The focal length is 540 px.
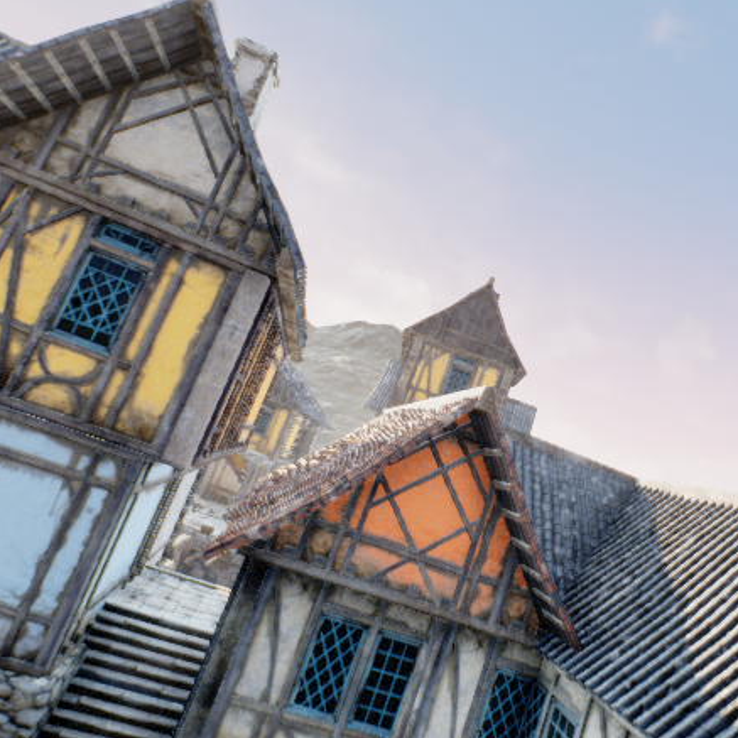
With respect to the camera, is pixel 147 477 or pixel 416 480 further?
pixel 147 477

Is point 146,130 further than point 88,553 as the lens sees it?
Yes

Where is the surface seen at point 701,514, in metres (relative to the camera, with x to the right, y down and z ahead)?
(5.39, 2.35, 8.13)

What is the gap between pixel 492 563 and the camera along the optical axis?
7.46 metres

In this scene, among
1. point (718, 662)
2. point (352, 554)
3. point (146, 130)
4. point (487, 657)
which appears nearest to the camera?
point (718, 662)

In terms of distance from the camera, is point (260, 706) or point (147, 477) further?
point (147, 477)

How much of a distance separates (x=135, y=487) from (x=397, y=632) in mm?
4233

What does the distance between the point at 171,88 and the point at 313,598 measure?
25.3ft

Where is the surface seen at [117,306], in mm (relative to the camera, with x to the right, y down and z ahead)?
(-3474, -868, 8080)

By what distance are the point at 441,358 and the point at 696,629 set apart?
49.7 ft

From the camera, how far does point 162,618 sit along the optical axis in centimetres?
917

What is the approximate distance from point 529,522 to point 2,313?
7585 millimetres

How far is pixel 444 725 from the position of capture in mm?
7617

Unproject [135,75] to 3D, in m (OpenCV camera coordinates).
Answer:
(-3.28, -4.21, 8.25)

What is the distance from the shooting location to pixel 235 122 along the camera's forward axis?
7.58m

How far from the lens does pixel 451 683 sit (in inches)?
303

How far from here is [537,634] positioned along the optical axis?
7.36 metres

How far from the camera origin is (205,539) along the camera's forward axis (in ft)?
69.2

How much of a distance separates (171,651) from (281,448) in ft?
70.4

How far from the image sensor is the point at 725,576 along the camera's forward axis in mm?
6388

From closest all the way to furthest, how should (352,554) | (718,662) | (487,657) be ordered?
1. (718,662)
2. (352,554)
3. (487,657)

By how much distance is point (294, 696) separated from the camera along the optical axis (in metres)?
7.49

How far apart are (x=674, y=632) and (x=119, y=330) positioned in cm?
829
